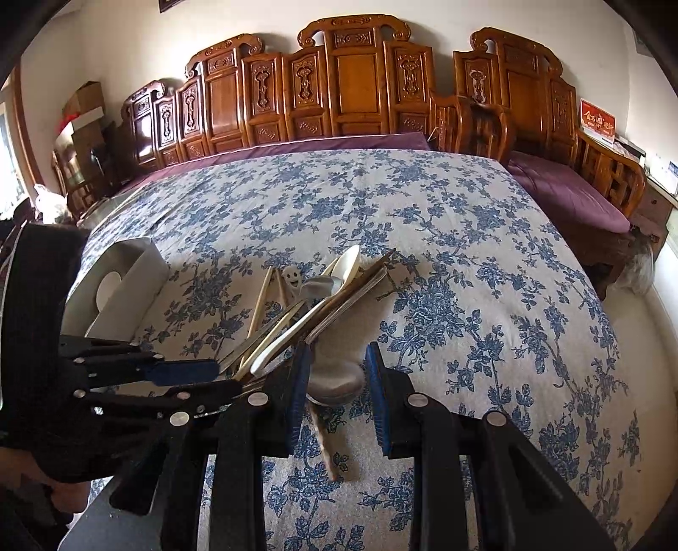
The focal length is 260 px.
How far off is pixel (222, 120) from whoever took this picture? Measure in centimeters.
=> About 109.1 cm from the camera.
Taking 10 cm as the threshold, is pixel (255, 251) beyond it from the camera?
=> Yes.
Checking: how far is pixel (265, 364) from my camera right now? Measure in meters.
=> Pixel (265, 364) sits about 0.187 m away.
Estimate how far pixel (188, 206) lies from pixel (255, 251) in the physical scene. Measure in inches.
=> Roughly 10.5 in.
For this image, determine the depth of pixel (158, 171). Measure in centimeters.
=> About 122.2 cm.
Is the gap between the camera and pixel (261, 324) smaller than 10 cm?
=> No.
